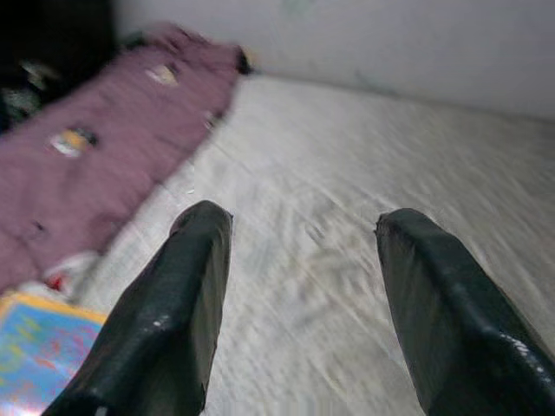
I'm checking: point <15, 286> further than 70 cm from the camera?
A) No B) Yes
A

Please compute the straight-line distance between point <163, 82> and point <15, 286>.
A) 215.9 cm B) 78.3 cm C) 130.0 cm
B

Nearer to camera: point <492, 146>, or point <332, 239>?
A) point <492, 146> B) point <332, 239>
B

camera distance: point <469, 263> less than point <163, 82>?
A) Yes B) No
A

